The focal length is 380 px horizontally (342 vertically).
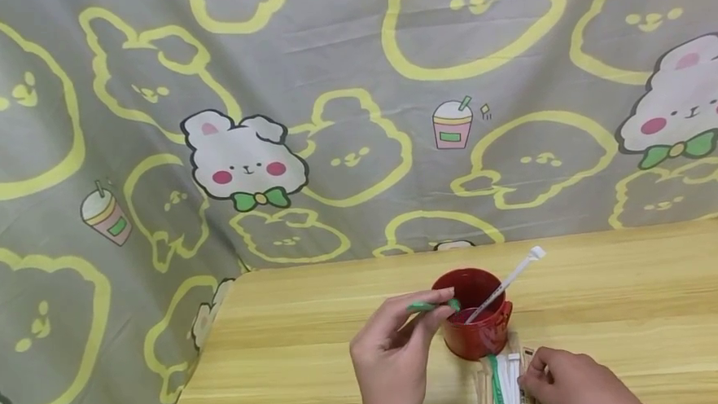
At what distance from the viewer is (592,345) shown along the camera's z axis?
0.456 metres

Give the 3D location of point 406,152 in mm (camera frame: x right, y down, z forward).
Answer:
(72, -80, 567)

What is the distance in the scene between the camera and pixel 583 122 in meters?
0.482

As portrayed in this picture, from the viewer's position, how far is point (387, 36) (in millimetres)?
466

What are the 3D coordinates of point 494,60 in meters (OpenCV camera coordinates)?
(0.160, -0.185, 0.452)

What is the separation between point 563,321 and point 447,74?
0.404 m

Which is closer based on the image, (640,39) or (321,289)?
(640,39)

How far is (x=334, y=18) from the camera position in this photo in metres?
0.453

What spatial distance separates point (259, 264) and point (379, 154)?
0.380 metres

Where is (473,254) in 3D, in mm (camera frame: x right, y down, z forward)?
(200, 102, 647)

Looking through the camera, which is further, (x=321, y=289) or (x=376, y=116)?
(x=321, y=289)

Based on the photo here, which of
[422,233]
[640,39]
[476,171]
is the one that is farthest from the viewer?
[422,233]

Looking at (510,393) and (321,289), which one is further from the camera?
(321,289)

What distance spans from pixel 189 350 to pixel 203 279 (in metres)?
0.128

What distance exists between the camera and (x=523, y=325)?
51.5cm

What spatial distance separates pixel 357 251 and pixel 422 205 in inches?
6.50

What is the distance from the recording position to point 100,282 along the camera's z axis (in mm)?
509

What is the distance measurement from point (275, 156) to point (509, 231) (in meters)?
0.403

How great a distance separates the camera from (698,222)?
552 millimetres

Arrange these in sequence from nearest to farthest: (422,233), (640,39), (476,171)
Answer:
1. (640,39)
2. (476,171)
3. (422,233)

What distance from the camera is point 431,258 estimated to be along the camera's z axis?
67.0cm

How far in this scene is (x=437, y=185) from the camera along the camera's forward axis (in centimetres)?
58.5

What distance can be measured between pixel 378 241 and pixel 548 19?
17.15 inches
